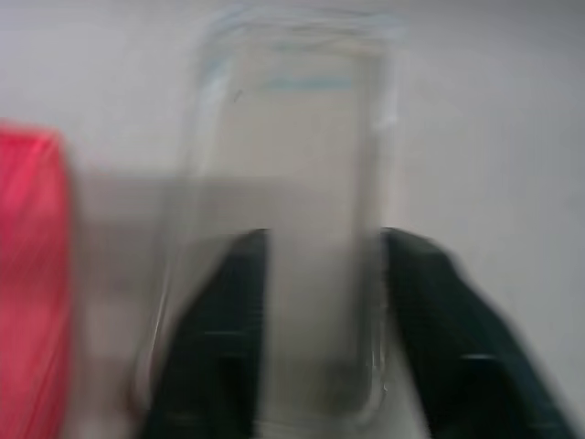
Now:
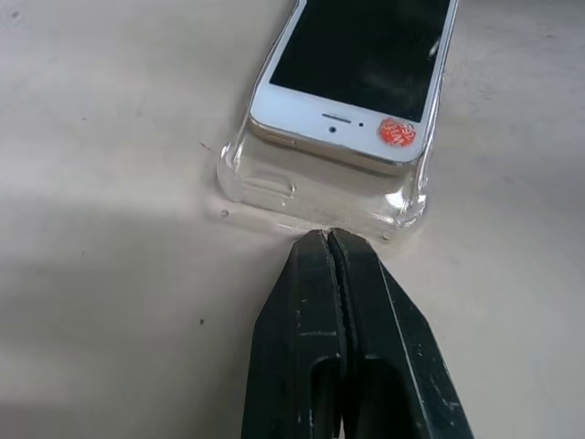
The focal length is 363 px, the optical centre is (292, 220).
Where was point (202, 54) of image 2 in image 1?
out of view
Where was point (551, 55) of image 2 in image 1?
out of view
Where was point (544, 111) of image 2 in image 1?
out of view
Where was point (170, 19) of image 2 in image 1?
out of view
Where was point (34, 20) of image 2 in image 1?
out of view
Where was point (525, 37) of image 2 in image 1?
out of view
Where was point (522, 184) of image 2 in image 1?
out of view
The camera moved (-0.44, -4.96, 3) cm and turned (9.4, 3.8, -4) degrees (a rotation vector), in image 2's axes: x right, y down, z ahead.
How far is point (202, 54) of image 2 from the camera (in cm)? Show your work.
Same point in image 1: out of view, so can't triangulate
Depth by eye: about 13.1 cm
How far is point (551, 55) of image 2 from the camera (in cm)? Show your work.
Same point in image 1: out of view, so can't triangulate
Depth by eye: about 14.4 cm
